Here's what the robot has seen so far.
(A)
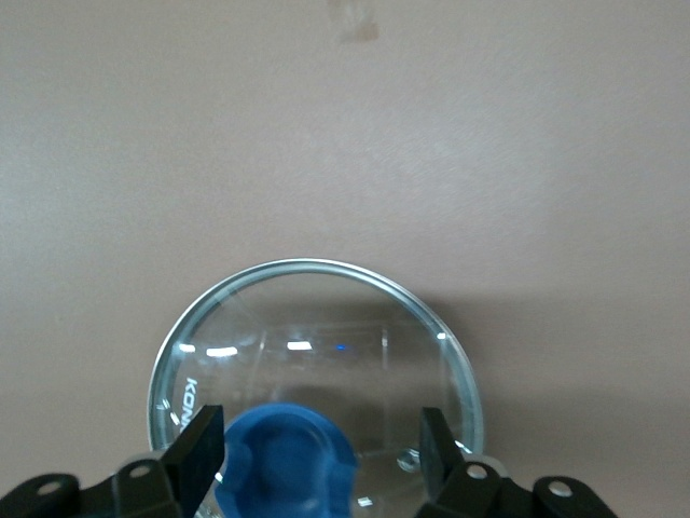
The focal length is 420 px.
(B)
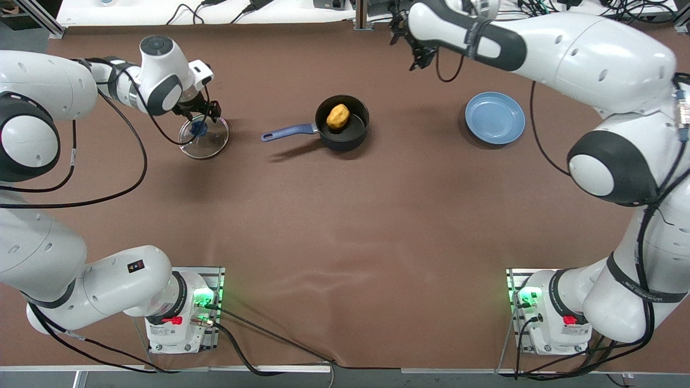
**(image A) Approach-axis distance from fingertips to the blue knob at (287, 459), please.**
6mm

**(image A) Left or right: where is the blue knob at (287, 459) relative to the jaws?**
left

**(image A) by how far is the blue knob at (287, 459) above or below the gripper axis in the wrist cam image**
down 19mm

